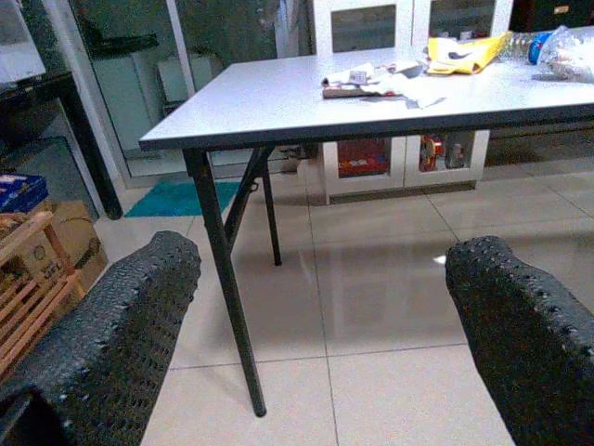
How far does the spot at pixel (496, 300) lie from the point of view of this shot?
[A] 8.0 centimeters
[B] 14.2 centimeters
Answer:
A
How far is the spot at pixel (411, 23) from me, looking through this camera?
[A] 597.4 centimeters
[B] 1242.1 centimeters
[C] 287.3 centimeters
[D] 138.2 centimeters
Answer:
D
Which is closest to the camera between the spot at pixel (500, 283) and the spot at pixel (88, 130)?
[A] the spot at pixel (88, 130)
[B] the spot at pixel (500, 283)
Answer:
B
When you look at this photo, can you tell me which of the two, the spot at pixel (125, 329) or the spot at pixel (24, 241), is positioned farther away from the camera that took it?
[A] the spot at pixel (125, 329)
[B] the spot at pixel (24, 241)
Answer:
B
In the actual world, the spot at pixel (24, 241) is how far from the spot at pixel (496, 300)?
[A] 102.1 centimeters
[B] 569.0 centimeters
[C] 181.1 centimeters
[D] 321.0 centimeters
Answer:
A
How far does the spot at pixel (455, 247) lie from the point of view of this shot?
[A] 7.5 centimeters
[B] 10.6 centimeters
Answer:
B
